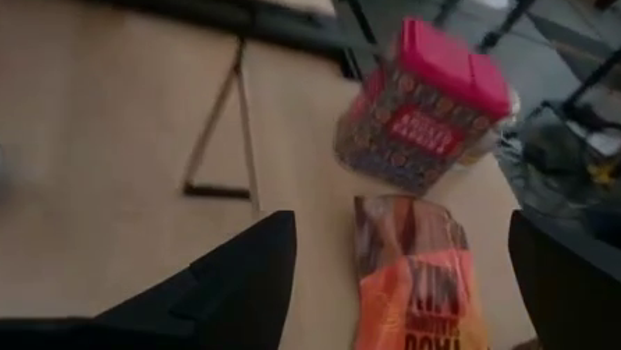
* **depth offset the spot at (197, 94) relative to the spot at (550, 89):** -2350 mm
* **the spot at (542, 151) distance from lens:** 2243 mm
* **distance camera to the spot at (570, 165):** 2266 mm
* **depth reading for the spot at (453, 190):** 298 mm
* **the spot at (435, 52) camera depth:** 225 mm
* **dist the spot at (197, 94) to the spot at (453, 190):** 290 mm
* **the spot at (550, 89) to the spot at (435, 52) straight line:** 3059 mm
